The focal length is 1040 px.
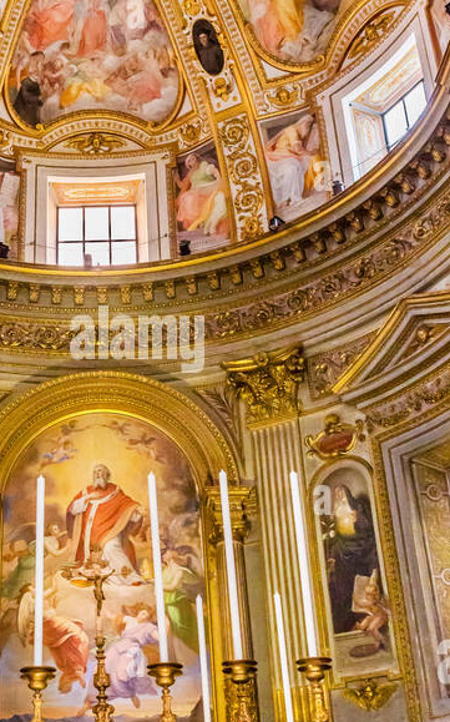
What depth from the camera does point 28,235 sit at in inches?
696

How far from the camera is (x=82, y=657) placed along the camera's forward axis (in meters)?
13.9

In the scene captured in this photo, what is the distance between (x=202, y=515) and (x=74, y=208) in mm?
6414

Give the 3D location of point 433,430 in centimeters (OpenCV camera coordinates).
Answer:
(260, 89, 1343)

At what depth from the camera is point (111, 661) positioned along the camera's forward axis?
13.9 m

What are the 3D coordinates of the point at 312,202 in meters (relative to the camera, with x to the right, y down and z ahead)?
(1.36, -2.51, 16.90)

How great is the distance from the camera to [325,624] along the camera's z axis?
44.8 feet

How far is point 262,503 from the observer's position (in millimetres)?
14808

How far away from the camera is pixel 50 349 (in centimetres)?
1648

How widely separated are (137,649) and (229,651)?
128cm

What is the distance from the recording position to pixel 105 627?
14203mm

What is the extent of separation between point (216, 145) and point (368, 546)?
7.69m

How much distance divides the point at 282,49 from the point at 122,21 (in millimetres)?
2947

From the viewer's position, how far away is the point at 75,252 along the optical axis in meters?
18.0

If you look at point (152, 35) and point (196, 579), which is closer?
point (196, 579)

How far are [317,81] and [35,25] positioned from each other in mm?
5027

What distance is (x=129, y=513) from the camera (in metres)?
15.2

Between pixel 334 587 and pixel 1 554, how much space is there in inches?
187

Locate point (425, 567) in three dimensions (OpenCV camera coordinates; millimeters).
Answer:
(2479, 2586, 13182)

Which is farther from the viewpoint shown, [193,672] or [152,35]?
[152,35]

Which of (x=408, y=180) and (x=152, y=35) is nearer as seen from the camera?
(x=408, y=180)
